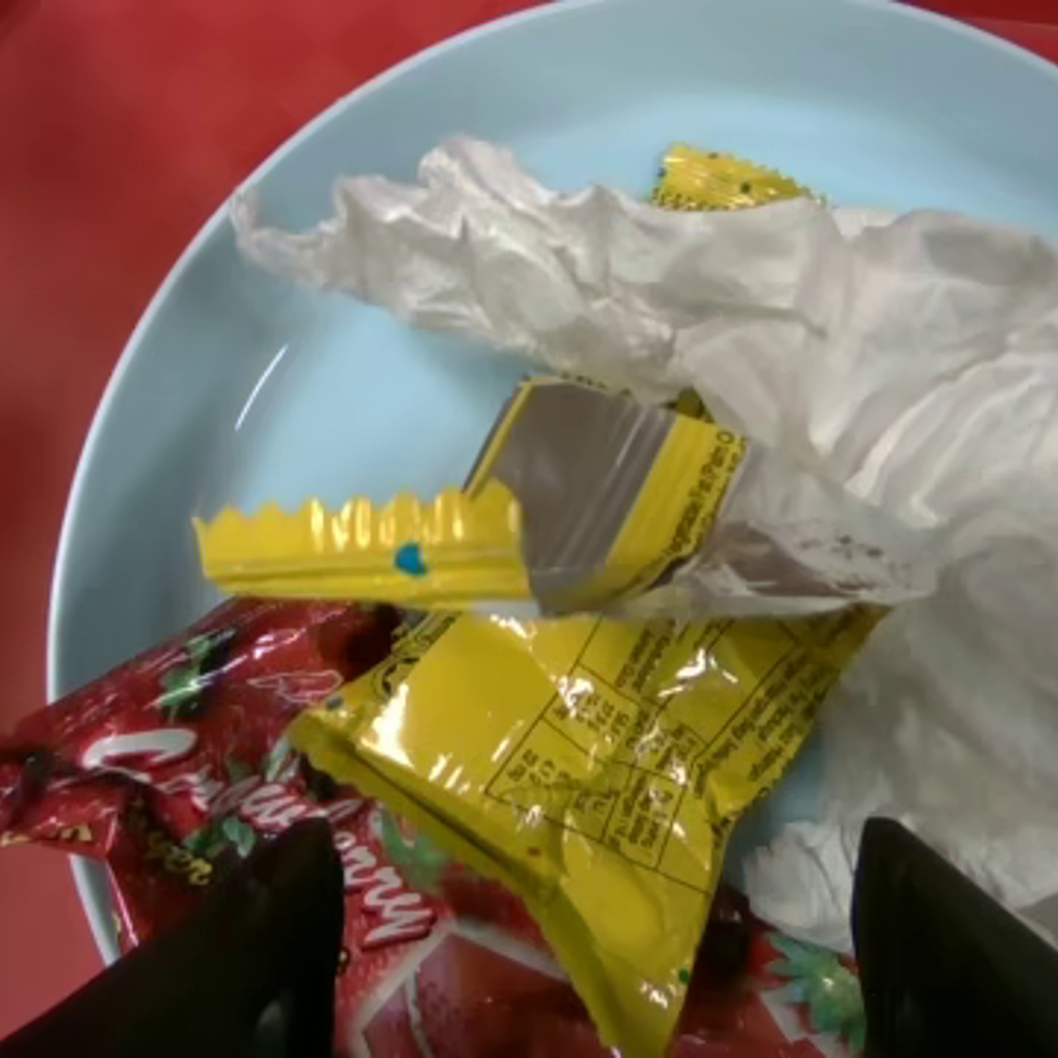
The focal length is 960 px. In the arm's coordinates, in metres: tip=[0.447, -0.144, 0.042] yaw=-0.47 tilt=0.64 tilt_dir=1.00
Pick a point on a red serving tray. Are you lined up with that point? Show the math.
Red serving tray: at (13, 142)
Where the gripper would land, going straight down: (596, 865)
Offset right in the picture ≈ -0.091 m
Offset up in the picture ≈ 0.102 m
Picture right, in the arm's axes = (cos(yaw), sin(yaw)) = (cos(-0.47), sin(-0.47)) = (0.892, -0.453)
Picture up, in the arm's axes = (-sin(yaw), cos(yaw)) = (0.453, 0.892)
Move = offset right · picture right + offset up · picture up = -0.091 · (0.892, -0.453) + 0.102 · (0.453, 0.892) = (-0.035, 0.132) m
Target = tip + move = (0.447, -0.144) + (-0.035, 0.132) = (0.412, -0.012) m
Distance to move = √((-0.035)² + 0.132²) = 0.137 m
Lined up (within 0.02 m)? 0.137 ≥ 0.02, so no
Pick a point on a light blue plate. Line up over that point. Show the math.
Light blue plate: at (283, 398)
Where the gripper would land, going straight down: (596, 865)
Offset right in the picture ≈ -0.045 m
Offset up in the picture ≈ 0.060 m
Picture right, in the arm's axes = (cos(yaw), sin(yaw)) = (cos(-0.47), sin(-0.47)) = (0.892, -0.453)
Picture up, in the arm's axes = (-sin(yaw), cos(yaw)) = (0.453, 0.892)
Move = offset right · picture right + offset up · picture up = -0.045 · (0.892, -0.453) + 0.060 · (0.453, 0.892) = (-0.013, 0.074) m
Target = tip + move = (0.447, -0.144) + (-0.013, 0.074) = (0.434, -0.070) m
Distance to move = √((-0.013)² + 0.074²) = 0.075 m
Lined up before moving (within 0.02 m)? 0.075 ≥ 0.02, so no
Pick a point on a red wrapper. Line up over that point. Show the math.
Red wrapper: at (145, 777)
Where the gripper would land, going straight down: (596, 865)
Offset right in the picture ≈ -0.049 m
Offset up in the picture ≈ 0.008 m
Picture right, in the arm's axes = (cos(yaw), sin(yaw)) = (cos(-0.47), sin(-0.47)) = (0.892, -0.453)
Picture up, in the arm's axes = (-sin(yaw), cos(yaw)) = (0.453, 0.892)
Move = offset right · picture right + offset up · picture up = -0.049 · (0.892, -0.453) + 0.008 · (0.453, 0.892) = (-0.040, 0.029) m
Target = tip + move = (0.447, -0.144) + (-0.040, 0.029) = (0.407, -0.115) m
Distance to move = √((-0.040)² + 0.029²) = 0.049 m
Lined up before moving (within 0.02 m)? 0.049 ≥ 0.02, so no
